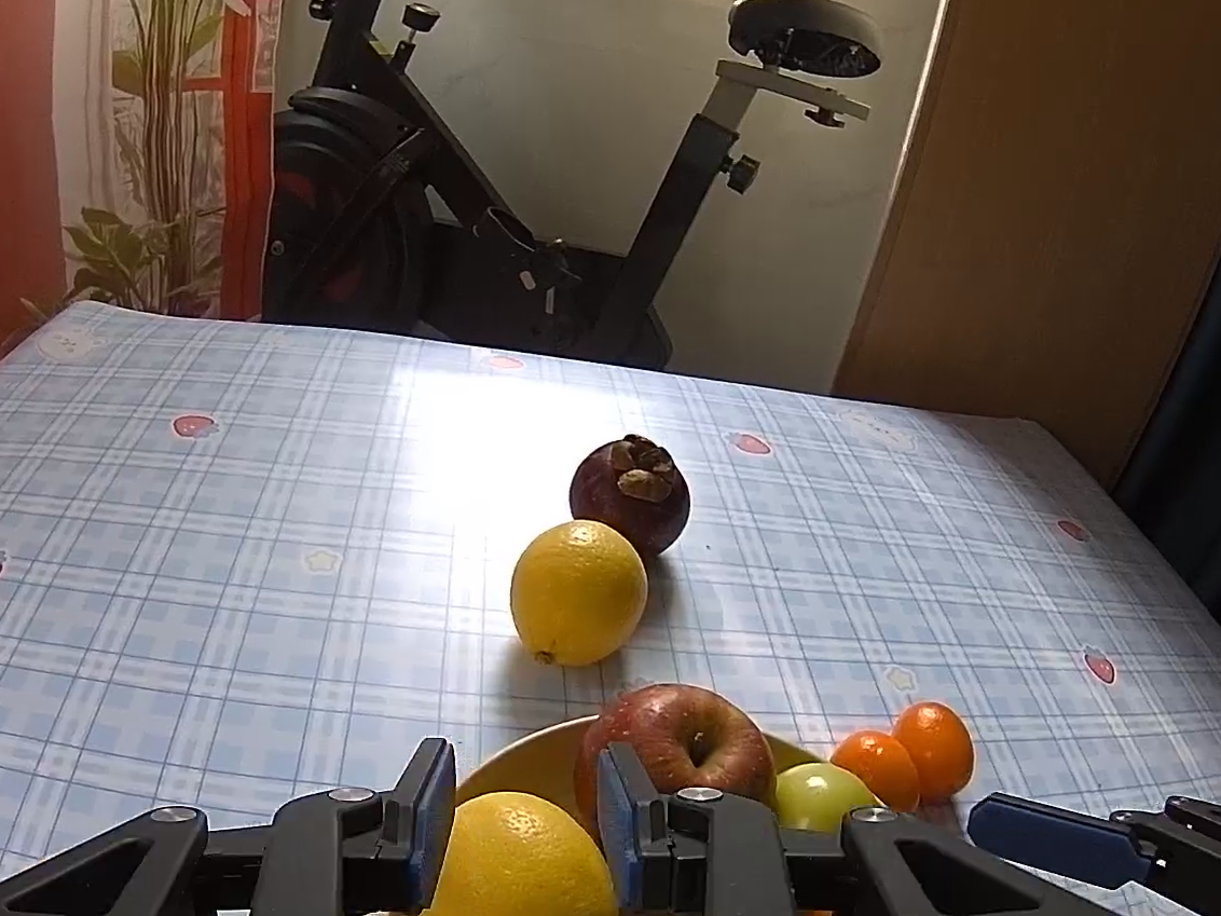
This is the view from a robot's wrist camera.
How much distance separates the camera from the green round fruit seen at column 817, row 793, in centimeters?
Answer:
25.0 cm, roughly.
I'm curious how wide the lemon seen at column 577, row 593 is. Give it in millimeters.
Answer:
Around 57 mm, I'd say.
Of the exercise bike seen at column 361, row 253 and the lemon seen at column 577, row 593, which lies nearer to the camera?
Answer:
The lemon.
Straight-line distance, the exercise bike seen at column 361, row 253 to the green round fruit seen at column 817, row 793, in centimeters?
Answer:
They're about 118.2 cm apart.
